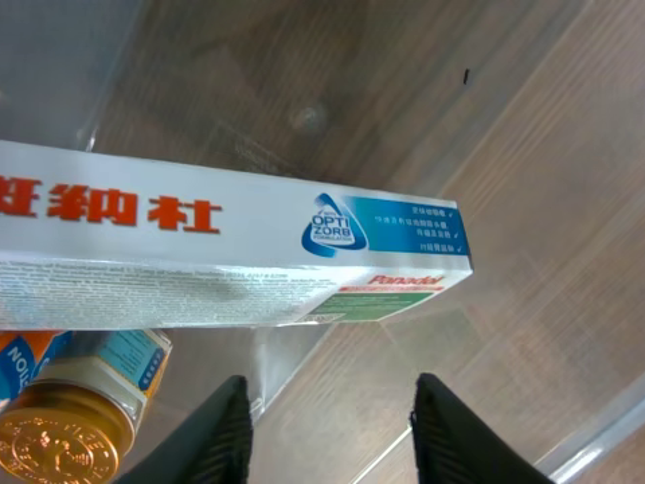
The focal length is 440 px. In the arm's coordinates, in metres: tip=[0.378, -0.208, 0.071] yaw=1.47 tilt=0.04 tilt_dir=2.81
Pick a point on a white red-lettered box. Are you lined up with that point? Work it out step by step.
White red-lettered box: at (63, 239)
Going straight down, the gripper lands at: (332, 312)
Offset right in the image ≈ -0.048 m
Offset up in the image ≈ 0.038 m
Image right, in the arm's axes = (cos(yaw), sin(yaw)) = (cos(1.47), sin(1.47)) = (0.101, 0.995)
Image up, in the arm's axes = (-sin(yaw), cos(yaw)) = (-0.995, 0.101)
Move = offset right * image right + offset up * image up = -0.048 * (0.101, 0.995) + 0.038 * (-0.995, 0.101) = (-0.043, -0.044) m
New position = tip + move = (0.378, -0.208) + (-0.043, -0.044) = (0.335, -0.252) m
Length of the move = sqrt((-0.043)^2 + (-0.044)^2) = 0.062 m
Lined up (within 0.02 m)? 0.062 >= 0.02, so no
